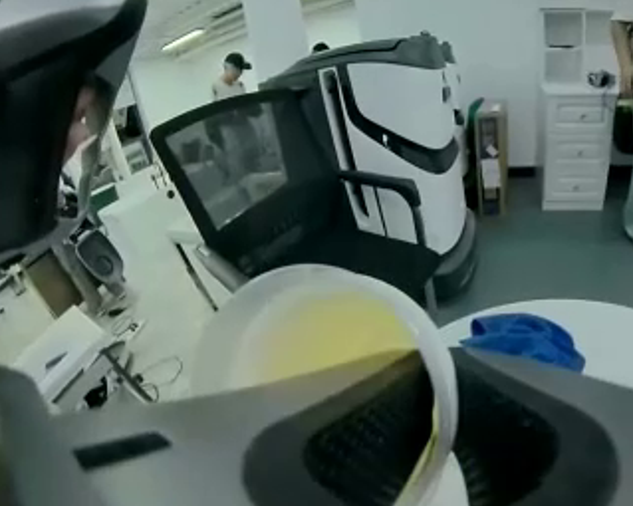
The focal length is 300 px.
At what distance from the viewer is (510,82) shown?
1.502 metres

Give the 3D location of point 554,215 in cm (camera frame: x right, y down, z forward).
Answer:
(135.8, -18.3, 135.1)

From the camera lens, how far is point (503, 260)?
4.145ft

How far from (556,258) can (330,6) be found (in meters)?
4.625

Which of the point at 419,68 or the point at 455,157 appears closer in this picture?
the point at 419,68

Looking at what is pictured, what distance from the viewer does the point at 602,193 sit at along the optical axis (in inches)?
45.48

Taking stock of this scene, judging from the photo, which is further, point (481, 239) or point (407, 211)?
point (481, 239)

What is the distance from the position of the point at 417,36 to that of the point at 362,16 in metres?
1.380

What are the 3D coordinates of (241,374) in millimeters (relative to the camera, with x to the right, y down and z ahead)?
(-40, 60, 157)

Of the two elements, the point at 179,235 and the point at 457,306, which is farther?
the point at 179,235

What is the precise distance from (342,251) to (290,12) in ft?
4.296

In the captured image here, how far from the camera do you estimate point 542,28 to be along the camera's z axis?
1.084 metres

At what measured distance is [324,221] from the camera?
3.593ft

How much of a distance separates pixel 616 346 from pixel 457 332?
20.2cm

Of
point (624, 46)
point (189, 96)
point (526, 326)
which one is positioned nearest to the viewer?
point (526, 326)

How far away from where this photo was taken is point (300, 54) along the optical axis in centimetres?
147.0

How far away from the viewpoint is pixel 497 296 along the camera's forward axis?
3.686ft

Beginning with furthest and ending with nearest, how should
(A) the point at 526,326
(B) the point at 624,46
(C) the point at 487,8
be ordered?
1. (C) the point at 487,8
2. (B) the point at 624,46
3. (A) the point at 526,326

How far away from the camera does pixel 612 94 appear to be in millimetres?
849

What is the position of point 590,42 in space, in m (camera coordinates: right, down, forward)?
(1.519, -1.255, 0.970)

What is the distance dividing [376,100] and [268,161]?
1.287 feet

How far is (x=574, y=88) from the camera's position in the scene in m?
1.051

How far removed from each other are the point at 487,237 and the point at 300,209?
3.443 ft
